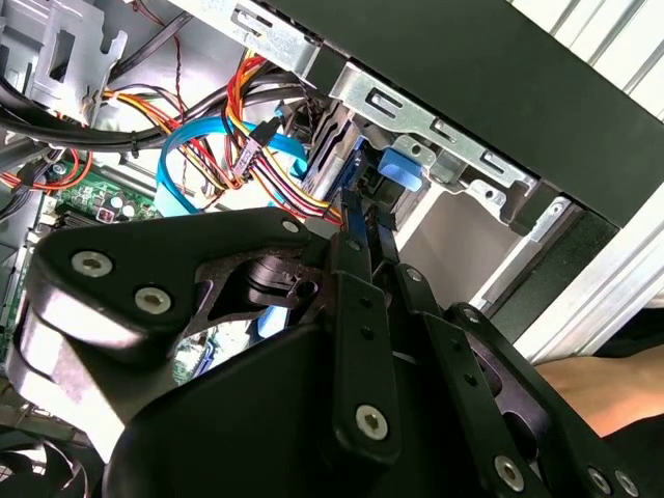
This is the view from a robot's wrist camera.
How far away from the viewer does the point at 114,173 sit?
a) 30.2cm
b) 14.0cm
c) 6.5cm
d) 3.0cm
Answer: a
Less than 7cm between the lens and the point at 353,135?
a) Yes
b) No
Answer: b
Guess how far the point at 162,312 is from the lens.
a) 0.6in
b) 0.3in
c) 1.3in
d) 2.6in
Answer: d
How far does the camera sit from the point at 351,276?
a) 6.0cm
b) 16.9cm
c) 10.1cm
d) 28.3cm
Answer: c
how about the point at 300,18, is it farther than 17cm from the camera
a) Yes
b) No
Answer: b
